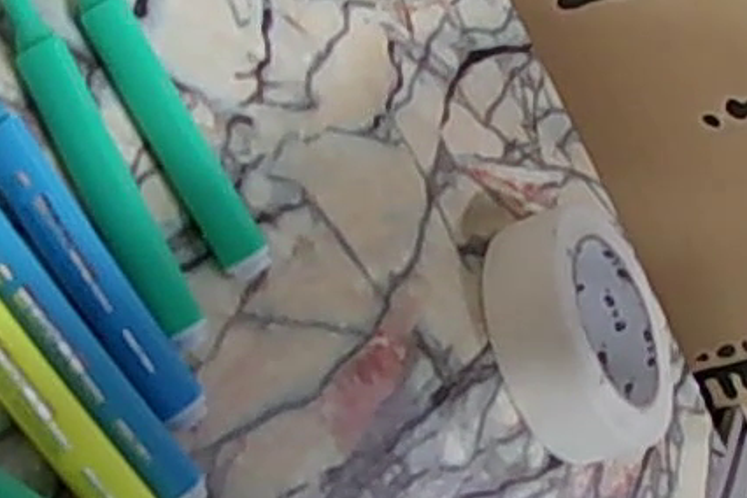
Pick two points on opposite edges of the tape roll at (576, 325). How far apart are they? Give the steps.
True size ≈ 11.4 cm
Edges: (530, 217), (627, 458)
Size in pixels = √((627 − 530)² + (458 − 217)²) = 260 px
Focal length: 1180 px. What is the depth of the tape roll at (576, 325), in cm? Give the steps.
Depth = focal length × true size ÷ size in pixels = 1180 × 11.4 ÷ 260 = 51.7 cm
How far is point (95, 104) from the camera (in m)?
0.329
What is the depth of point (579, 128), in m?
0.716
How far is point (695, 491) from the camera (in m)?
0.654
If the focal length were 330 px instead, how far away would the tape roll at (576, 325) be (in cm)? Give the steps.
Depth = focal length × true size ÷ size in pixels = 330 × 11.4 ÷ 260 = 14.5 cm
